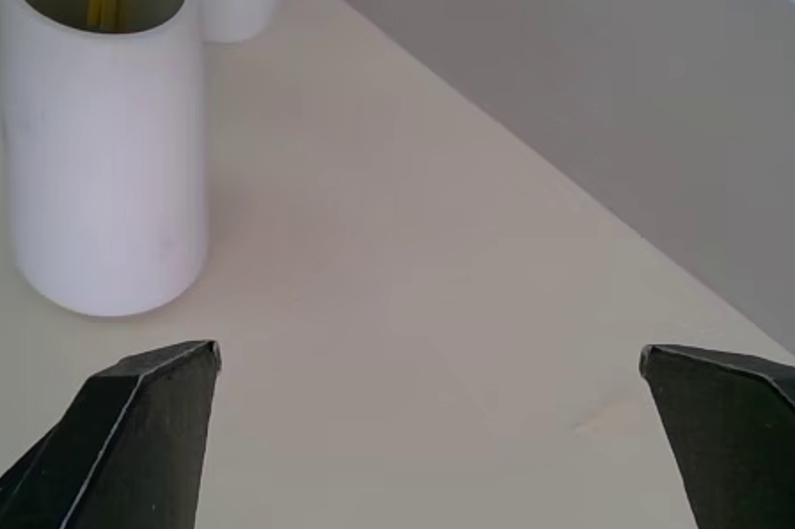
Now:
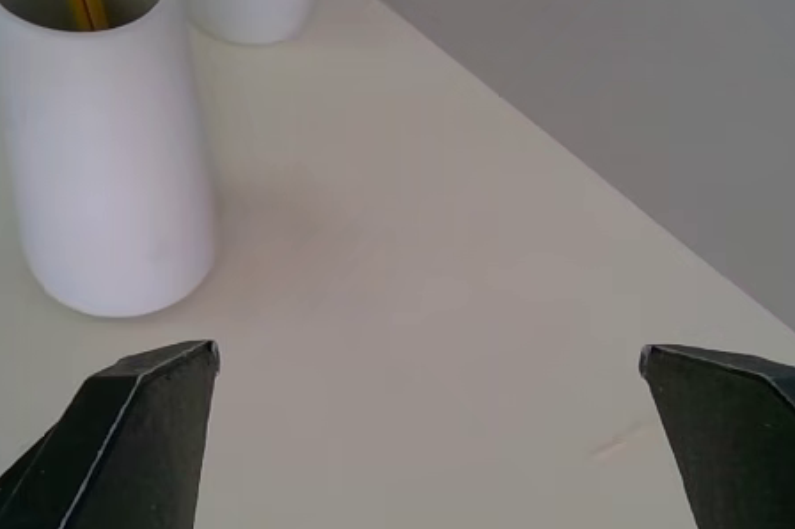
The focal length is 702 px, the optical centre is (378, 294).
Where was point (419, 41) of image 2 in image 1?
[383, 42]
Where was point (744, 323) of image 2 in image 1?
[694, 310]
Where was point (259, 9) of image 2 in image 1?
[233, 8]
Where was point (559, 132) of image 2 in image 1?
[519, 131]
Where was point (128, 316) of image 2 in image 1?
[121, 315]
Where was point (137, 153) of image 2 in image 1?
[147, 152]
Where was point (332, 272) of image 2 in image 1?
[317, 268]
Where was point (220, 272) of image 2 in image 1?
[209, 270]
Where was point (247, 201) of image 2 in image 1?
[230, 199]
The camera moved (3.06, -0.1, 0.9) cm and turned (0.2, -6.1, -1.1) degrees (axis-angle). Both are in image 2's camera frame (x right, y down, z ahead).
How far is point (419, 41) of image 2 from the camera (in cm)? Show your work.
Same point in image 1: (383, 42)
Lens distortion: small
With the camera's turn undone = (383, 42) rotated by (-0.2, 6.1, 1.1) degrees = (463, 44)
Parallax in x = 463 - 419 = 44 px
Pixels from centre = 463 - 378 = 85 px
Depth = (focal length * move right - pixels from centre * move ahead) / parallax = (702 * 3.06 - 85 * 0.9) / 44 = (2148.12 - 76.5) / 44 = 2071.62 / 44 = 47.1 cm
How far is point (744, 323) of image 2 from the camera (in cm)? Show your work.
Same point in image 1: (694, 310)
Lens distortion: small
With the camera's turn undone = (694, 310) rotated by (-0.2, 6.1, 1.1) degrees = (788, 321)
Parallax in x = 788 - 744 = 44 px
Pixels from centre = 788 - 378 = 410 px
Depth = (focal length * move right - pixels from centre * move ahead) / parallax = (702 * 3.06 - 410 * 0.9) / 44 = (2148.12 - 369) / 44 = 1779.12 / 44 = 40.4 cm
